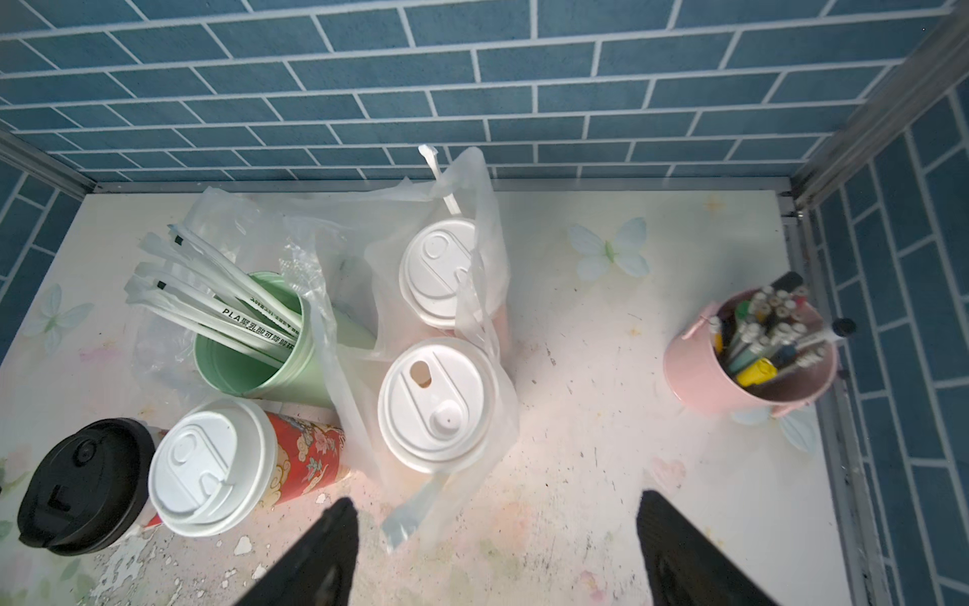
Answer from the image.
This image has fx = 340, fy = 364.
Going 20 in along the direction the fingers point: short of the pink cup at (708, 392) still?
no
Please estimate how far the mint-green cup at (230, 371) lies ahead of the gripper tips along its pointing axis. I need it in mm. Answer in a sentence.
Along the tool axis, the mint-green cup at (230, 371) sits beyond the tool tip by 195 mm.
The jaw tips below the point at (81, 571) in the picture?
No.
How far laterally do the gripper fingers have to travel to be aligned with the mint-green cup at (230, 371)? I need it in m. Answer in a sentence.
Relative to the jaws, the side-to-side position of the mint-green cup at (230, 371) is 0.243 m left.
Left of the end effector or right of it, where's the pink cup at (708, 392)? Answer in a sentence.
To center on the pink cup at (708, 392), the arm must translate right.
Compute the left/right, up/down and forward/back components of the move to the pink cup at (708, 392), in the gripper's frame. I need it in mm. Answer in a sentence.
Using the gripper's own axes, the move from the fingertips to the pink cup at (708, 392) is 207 mm right, 120 mm down and 199 mm forward.
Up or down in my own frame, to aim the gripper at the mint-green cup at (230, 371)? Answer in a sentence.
In the gripper frame, pointing straight at the mint-green cup at (230, 371) requires the gripper to move down.
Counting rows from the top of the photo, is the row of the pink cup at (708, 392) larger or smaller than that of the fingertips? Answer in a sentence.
The row number is smaller for the pink cup at (708, 392).
